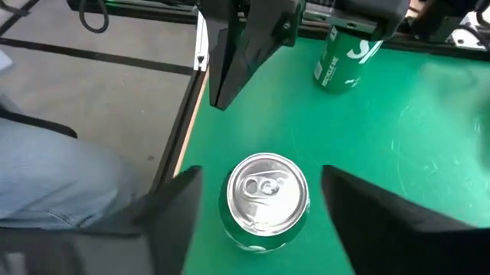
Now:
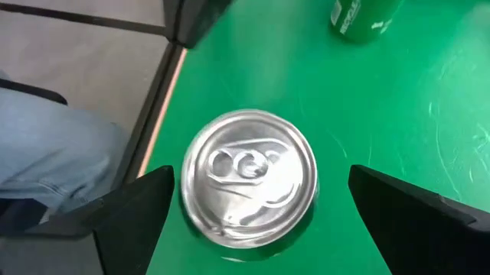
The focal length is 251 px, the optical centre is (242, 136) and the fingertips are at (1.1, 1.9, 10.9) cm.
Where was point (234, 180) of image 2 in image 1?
[259, 195]
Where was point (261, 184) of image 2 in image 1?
[275, 197]
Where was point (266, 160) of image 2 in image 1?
[277, 184]
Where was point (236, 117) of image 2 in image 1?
[257, 156]
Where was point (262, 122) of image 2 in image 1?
[273, 160]
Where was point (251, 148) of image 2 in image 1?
[268, 176]
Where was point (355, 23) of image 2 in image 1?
[333, 79]
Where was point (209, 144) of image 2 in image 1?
[241, 173]
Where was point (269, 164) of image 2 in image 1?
[279, 186]
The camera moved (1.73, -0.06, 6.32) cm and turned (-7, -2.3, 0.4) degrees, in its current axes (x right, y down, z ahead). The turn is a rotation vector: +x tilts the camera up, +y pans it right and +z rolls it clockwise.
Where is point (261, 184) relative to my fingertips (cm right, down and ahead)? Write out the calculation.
In image 1: (275, 197)
Lens distortion: small, but the point shifts too little to triangulate reliably
Depth ~ 9.7 cm
Right of the camera = (x - centre x) * depth / focal length = (261 - 242) * 9.7 / 251 = 0.7 cm
Down from the camera = (y - centre y) * depth / focal length = (184 - 136) * 9.7 / 251 = 1.9 cm
From the fingertips = (right, down, depth) - fingertips = (0.7, 1.9, 9.7) - (1.1, 1.9, 10.9) = (-0.4, 0.0, -1.2) cm
Between the fingers? yes
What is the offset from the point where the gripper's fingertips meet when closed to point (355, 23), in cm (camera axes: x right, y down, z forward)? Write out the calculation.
In image 1: (333, 79)
Lens distortion: small
Corrected for the turn = (333, 79) rotated by (7, 2.3, -0.4) degrees = (348, 44)
Parallax in y = 44 - 23 = 21 px
Pixels from centre = 44 - 136 = -92 px
Depth = (focal length * move down - pixels from centre * move ahead) / parallax = (251 * (-0.06) - (-92) * 6.32) / 21 = (-15.06 - (-581.44)) / 21 = 566.38 / 21 = 27.0 cm
Right of the camera ~ 12.3 cm
Down from the camera ~ -12.4 cm
From the fingertips = (right, down, depth) - fingertips = (12.3, -12.4, 27.0) - (1.1, 1.9, 10.9) = (11.2, -14.3, 16.1) cm
Between the fingers? no
